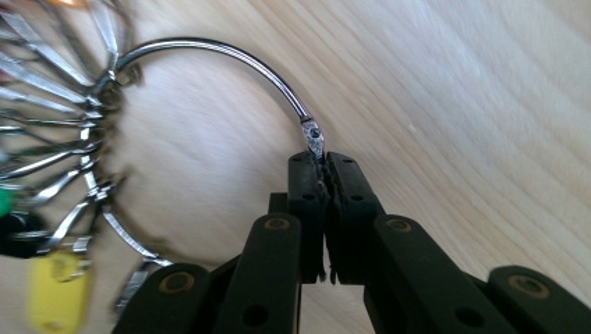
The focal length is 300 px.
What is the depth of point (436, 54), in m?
0.099
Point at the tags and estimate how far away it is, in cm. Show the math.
Position in the image: (56, 292)
Opposite edges: (28, 290), (87, 294)
Size in the image = √((87 - 28)² + (294 - 290)²) = 59 px
True size ≈ 2.5 cm
Distance from the camera = focal length · true size / size in the image = 300 · 2.5 / 59 = 12.7 cm
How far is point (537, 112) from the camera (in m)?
0.104
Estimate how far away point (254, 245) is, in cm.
6.5
